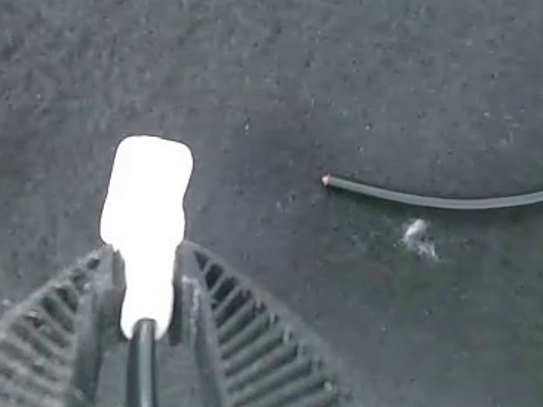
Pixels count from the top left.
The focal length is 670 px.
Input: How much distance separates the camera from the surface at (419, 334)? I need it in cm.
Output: 18.6 cm.
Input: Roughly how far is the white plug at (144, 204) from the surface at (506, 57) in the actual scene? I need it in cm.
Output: 11.3 cm.
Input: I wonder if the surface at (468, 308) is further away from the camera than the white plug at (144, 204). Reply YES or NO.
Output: YES.
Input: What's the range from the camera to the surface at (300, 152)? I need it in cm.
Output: 18.4 cm.
